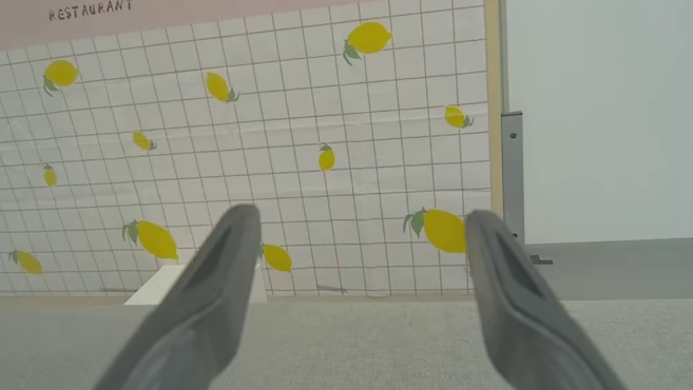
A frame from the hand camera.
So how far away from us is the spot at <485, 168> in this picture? Around 89.4 centimetres
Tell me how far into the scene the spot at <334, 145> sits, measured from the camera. Around 93.1 centimetres
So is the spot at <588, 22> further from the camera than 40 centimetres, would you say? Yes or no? Yes
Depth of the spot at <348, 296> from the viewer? Around 104.0 centimetres
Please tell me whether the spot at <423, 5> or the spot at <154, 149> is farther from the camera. The spot at <154, 149>
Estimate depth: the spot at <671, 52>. Around 92.4 centimetres
